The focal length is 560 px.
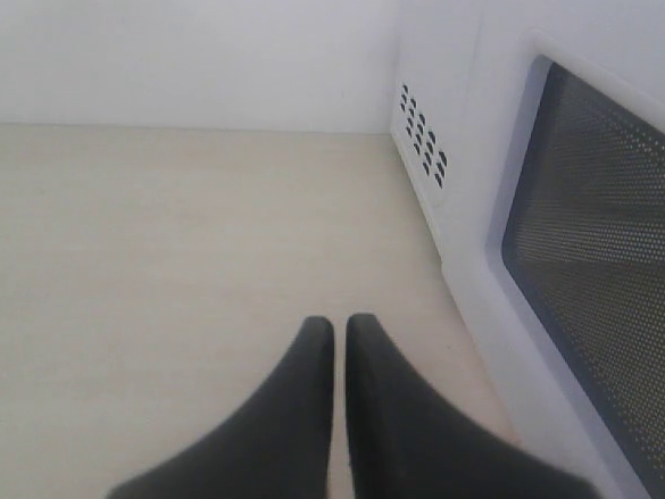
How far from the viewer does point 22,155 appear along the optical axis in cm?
53.3

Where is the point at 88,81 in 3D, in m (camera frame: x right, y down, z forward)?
(-0.248, -0.171, 0.570)

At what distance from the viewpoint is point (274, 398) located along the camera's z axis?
82 millimetres

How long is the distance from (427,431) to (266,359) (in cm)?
27.8

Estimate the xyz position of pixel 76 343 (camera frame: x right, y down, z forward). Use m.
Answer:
(-0.152, 0.056, 0.341)

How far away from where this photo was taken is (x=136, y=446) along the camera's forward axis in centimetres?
28.7

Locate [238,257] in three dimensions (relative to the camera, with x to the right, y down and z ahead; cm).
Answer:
(-7.1, 0.6, 42.5)

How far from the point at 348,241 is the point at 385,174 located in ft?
0.433

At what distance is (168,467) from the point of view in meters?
0.063

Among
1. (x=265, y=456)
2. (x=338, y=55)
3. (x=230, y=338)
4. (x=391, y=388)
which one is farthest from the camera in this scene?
(x=338, y=55)

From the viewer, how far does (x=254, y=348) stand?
34.9 cm

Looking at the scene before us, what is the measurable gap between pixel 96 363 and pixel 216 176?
0.242 meters

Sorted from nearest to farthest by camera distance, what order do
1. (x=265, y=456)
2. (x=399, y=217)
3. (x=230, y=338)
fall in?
(x=265, y=456) < (x=230, y=338) < (x=399, y=217)

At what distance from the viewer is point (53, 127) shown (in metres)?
0.588

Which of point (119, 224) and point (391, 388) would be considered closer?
point (391, 388)

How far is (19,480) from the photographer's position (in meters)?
0.268

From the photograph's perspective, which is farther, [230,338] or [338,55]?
[338,55]

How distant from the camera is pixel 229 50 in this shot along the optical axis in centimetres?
55.9

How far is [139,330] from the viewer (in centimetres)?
35.4

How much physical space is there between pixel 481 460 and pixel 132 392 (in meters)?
0.285

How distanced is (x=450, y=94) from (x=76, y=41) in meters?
0.374

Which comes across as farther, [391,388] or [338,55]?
[338,55]

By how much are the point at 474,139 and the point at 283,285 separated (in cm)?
16.5
